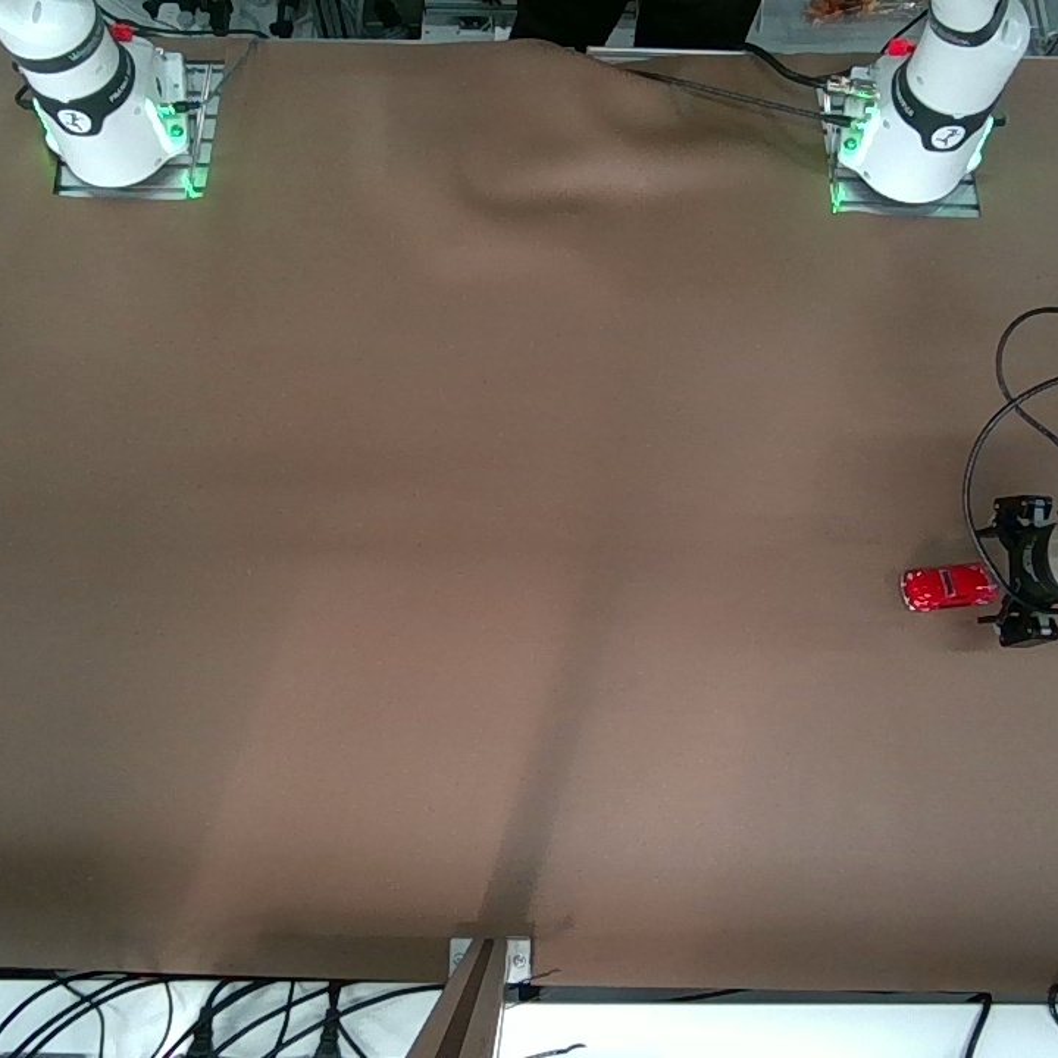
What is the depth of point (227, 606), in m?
1.077
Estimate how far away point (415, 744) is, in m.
1.031
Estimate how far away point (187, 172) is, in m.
1.272
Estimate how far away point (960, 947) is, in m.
0.964
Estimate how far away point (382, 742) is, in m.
1.030
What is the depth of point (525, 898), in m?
0.982
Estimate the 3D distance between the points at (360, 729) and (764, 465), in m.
0.557
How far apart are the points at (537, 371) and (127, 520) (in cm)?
51.4
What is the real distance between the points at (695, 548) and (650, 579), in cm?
6.6
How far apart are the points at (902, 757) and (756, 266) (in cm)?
61.9
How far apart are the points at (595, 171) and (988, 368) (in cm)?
54.8
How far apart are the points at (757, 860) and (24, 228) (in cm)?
117.1
